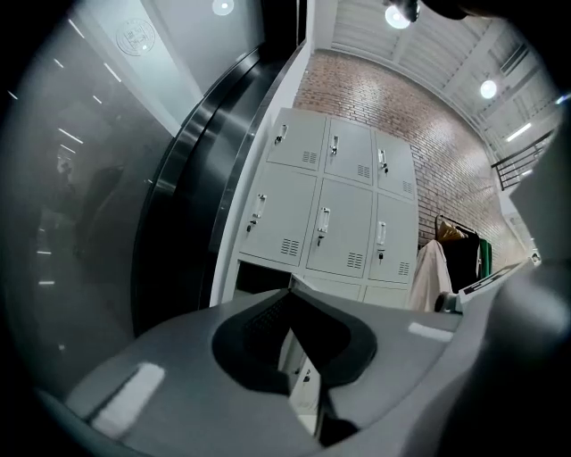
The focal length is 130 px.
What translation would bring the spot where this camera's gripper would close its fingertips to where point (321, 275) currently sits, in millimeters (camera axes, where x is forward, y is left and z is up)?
(418, -139, -147)

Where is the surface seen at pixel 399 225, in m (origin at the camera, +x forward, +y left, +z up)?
(0.553, -0.561, 0.007)

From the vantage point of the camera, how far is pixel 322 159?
611mm

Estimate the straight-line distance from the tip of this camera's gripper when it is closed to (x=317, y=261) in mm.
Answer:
454

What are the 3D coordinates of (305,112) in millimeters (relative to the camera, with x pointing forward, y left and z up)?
(667, -119, 697)

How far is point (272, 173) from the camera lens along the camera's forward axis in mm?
601

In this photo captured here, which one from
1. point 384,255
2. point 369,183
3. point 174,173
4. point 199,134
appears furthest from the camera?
point 369,183

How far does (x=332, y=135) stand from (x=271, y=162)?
376 mm

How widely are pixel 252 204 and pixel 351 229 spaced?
44.9 cm

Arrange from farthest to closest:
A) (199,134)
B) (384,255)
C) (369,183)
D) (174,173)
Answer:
(369,183) → (384,255) → (199,134) → (174,173)

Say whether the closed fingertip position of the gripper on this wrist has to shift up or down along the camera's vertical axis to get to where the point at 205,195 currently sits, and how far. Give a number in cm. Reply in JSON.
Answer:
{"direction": "up", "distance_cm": 16.1}

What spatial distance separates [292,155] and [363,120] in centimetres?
129.0

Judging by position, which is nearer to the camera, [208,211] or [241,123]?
[208,211]

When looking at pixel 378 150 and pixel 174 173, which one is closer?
pixel 174 173

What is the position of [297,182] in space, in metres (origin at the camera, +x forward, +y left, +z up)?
(0.592, -0.052, 0.201)

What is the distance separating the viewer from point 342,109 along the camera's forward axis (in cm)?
116.4

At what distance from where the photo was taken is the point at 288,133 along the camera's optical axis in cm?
63.9

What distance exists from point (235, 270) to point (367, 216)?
0.633m

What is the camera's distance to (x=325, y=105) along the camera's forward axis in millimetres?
1172

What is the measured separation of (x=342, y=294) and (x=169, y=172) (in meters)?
0.817

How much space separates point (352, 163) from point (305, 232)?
43.2 centimetres

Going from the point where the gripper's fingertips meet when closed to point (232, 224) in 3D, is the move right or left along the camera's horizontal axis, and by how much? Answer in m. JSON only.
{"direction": "left", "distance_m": 0.232}

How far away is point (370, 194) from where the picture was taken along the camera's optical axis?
580mm

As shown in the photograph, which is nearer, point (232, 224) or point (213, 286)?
point (213, 286)

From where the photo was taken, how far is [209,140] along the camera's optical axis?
44.4 cm

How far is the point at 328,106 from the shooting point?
1.169 metres

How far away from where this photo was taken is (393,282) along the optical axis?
512 mm
